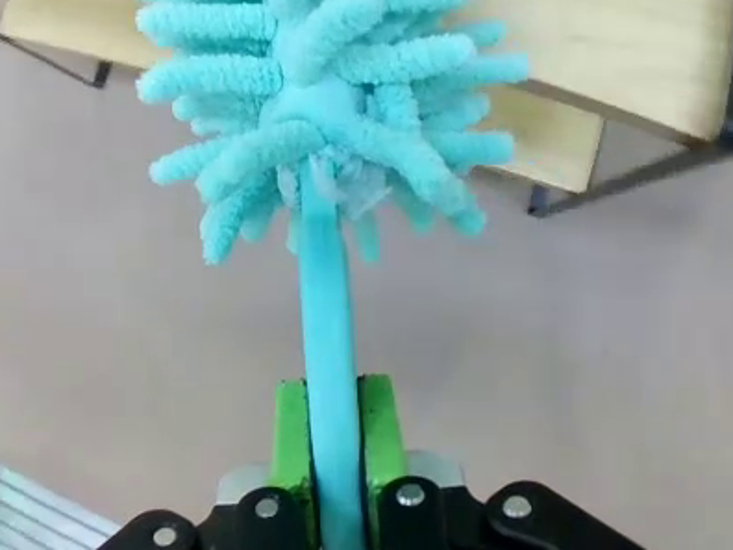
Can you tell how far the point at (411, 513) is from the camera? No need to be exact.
11 cm.
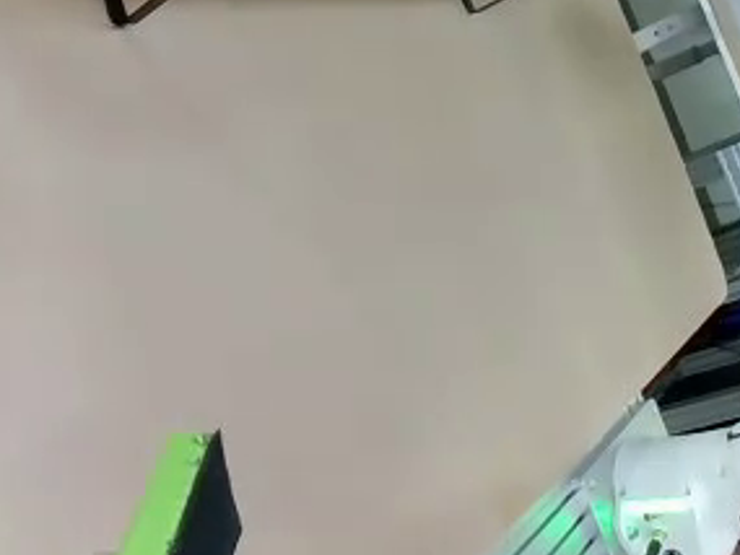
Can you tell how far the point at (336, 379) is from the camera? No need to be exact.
57 cm.
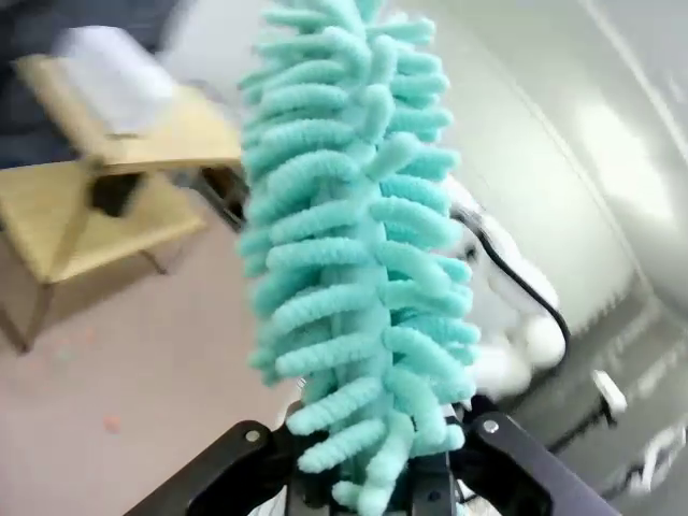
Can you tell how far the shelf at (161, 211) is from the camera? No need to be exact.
65 cm.
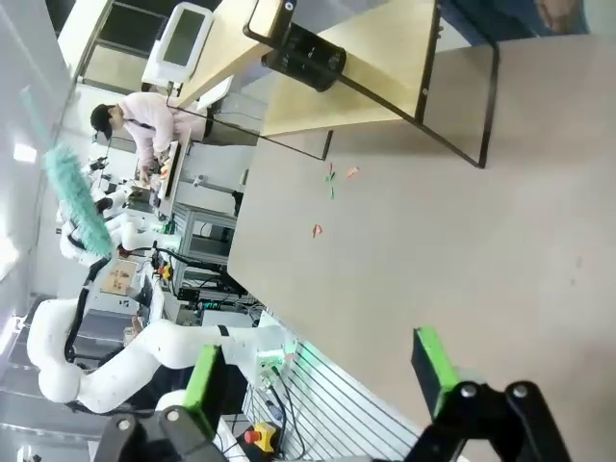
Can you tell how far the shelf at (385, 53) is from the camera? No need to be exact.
43 cm.
